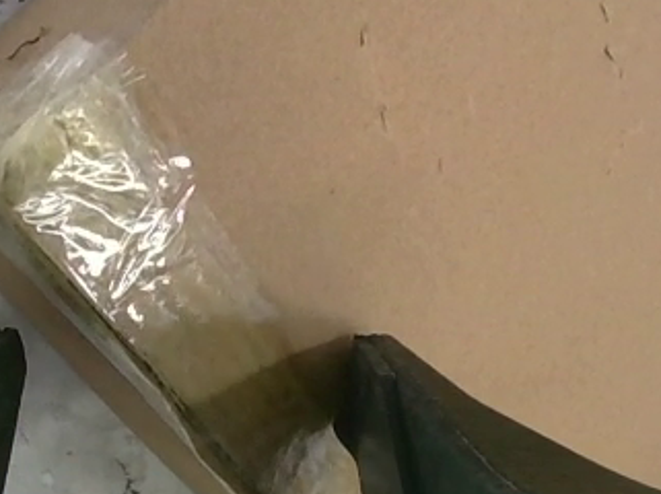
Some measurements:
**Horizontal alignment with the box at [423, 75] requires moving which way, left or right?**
right

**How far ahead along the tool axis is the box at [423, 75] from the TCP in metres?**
0.04

